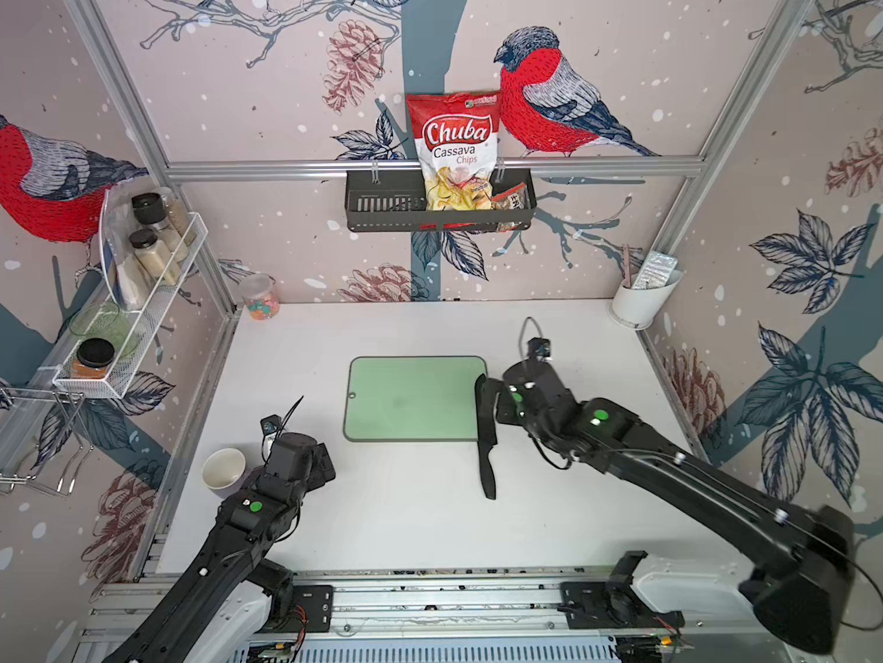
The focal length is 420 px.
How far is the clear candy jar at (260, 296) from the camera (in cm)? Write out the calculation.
Real size ≈ 13.5 cm
Opposite edges: (255, 271), (264, 320)
Size in the image = sqrt((264 - 255)^2 + (320 - 271)^2) = 50 px
Depth = focal length * real size / size in the image = 420 * 13.5 / 50 = 113.4 cm
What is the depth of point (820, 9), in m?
0.697
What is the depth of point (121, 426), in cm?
83.6
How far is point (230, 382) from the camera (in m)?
1.103
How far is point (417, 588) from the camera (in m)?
0.776
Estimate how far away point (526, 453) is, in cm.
92.9
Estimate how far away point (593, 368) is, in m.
1.076
